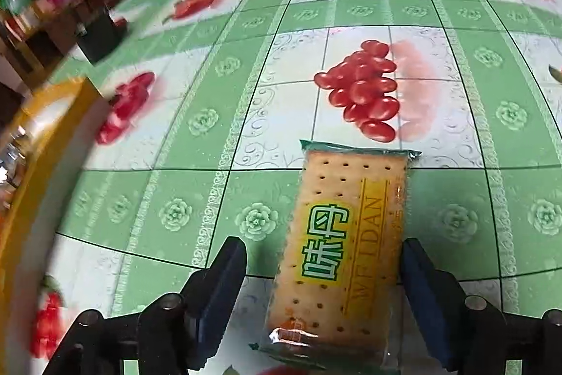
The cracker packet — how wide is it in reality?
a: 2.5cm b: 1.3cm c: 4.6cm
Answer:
c
